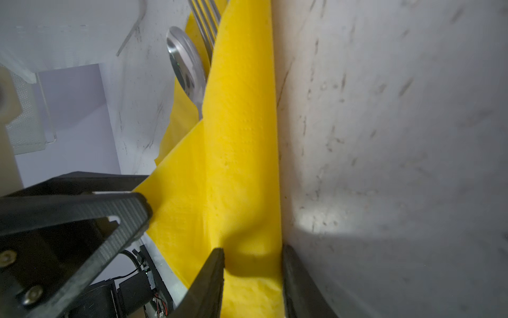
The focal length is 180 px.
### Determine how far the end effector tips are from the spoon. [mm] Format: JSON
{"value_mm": 116}

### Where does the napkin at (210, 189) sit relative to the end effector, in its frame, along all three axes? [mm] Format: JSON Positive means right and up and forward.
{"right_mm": -21, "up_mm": 28, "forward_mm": 17}

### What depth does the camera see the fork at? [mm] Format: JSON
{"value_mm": 102}

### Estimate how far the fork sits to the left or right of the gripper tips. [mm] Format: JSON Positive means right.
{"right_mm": -24}

